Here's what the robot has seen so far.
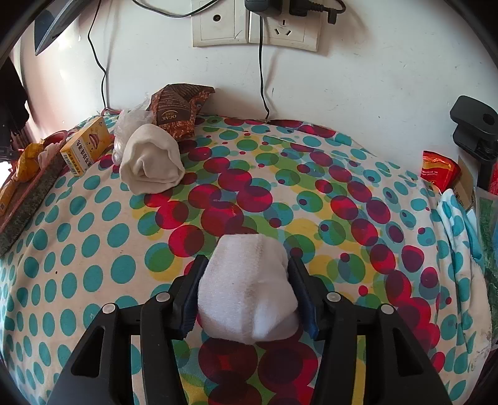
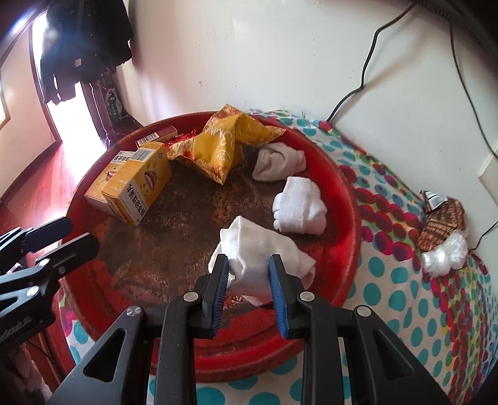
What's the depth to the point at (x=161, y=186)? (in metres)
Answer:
about 0.212 m
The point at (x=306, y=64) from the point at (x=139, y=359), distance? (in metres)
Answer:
about 0.428 m
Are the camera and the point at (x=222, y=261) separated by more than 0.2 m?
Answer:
no
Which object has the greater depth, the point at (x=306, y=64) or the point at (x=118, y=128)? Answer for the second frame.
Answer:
the point at (x=118, y=128)
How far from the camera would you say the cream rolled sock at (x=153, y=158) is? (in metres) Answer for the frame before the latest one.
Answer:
about 0.143 m
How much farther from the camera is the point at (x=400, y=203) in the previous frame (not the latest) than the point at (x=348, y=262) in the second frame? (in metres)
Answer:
0.030 m
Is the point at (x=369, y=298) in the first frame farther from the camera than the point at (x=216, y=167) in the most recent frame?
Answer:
no
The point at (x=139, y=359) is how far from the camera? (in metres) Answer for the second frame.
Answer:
about 0.045 m
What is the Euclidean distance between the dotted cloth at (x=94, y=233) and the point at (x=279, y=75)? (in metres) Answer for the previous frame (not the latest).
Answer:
about 0.277 m
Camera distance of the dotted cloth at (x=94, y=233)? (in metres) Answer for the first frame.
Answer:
about 0.138 m
